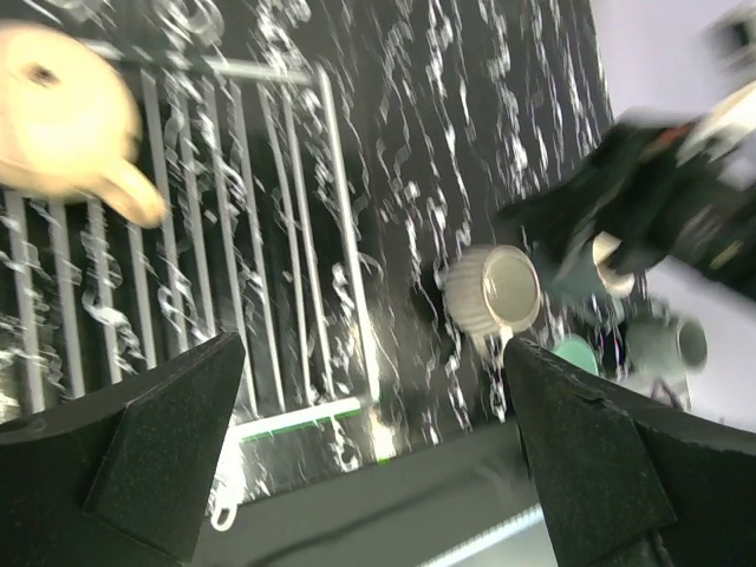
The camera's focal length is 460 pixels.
Taken left-right from the claw, the pale-inside cup at (510, 280) is located 15.2 centimetres right.
